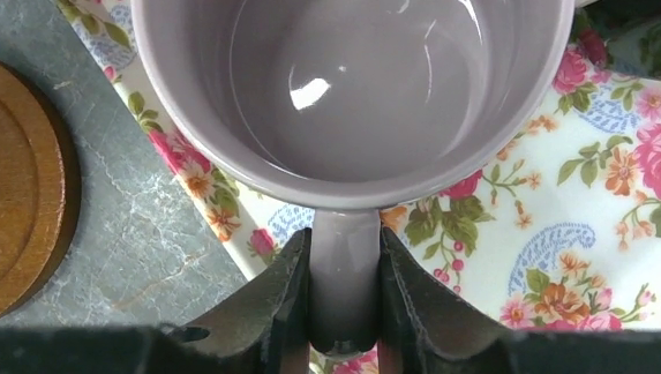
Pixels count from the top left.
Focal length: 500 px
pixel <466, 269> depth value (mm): 187
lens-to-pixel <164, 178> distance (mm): 194
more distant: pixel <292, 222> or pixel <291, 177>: pixel <292, 222>
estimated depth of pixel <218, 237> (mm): 193
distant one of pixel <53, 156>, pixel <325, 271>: pixel <53, 156>
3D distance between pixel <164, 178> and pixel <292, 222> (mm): 52
